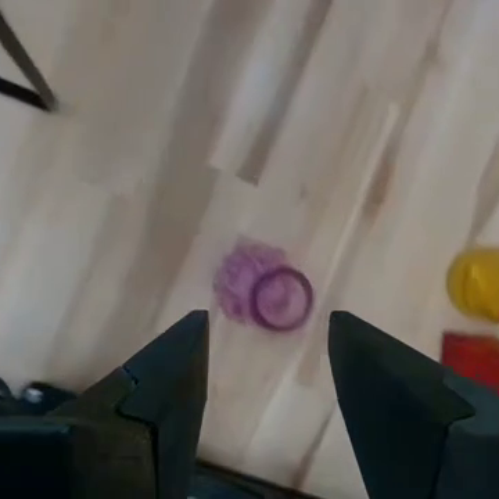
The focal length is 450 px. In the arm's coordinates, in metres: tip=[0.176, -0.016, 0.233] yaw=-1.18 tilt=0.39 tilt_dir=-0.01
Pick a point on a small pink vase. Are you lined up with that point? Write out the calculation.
Small pink vase: at (261, 289)
Spot straight below the gripper: (198, 281)
Offset right in the picture ≈ 0.050 m
Offset up in the picture ≈ -0.007 m
Picture right, in the arm's axes = (cos(yaw), sin(yaw)) = (cos(-1.18), sin(-1.18)) = (0.381, -0.925)
Picture up, in the arm's axes = (-sin(yaw), cos(yaw)) = (0.925, 0.381)
Move = offset right * picture right + offset up * picture up = 0.050 * (0.381, -0.925) + (-0.007) * (0.925, 0.381) = (0.013, -0.049) m
Goal = tip + move = (0.176, -0.016) + (0.013, -0.049) = (0.189, -0.065) m
Length of the move = sqrt(0.013^2 + (-0.049)^2) = 0.051 m
Lined up (within 0.02 m)? 0.051 >= 0.02, so no
